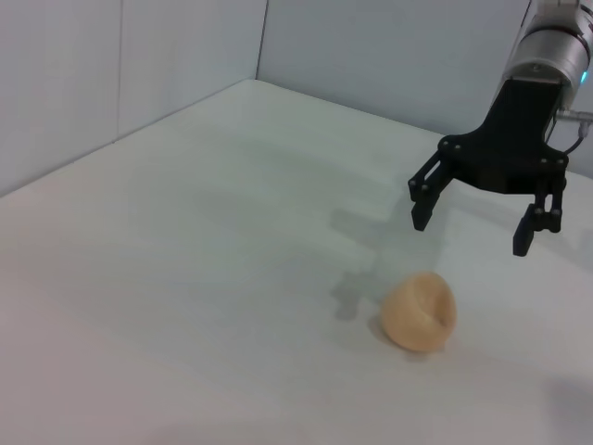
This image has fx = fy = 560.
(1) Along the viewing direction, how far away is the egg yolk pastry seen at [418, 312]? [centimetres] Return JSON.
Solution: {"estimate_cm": 42.8}
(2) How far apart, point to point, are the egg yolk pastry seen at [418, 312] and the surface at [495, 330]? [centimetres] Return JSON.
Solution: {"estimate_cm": 10.4}
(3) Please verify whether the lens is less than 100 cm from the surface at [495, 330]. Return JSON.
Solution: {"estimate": true}
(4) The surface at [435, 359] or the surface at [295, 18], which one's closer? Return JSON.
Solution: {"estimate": "surface at [435, 359]"}
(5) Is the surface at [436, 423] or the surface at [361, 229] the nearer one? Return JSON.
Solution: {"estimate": "surface at [436, 423]"}
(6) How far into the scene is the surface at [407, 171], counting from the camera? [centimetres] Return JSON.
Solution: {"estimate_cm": 75.6}
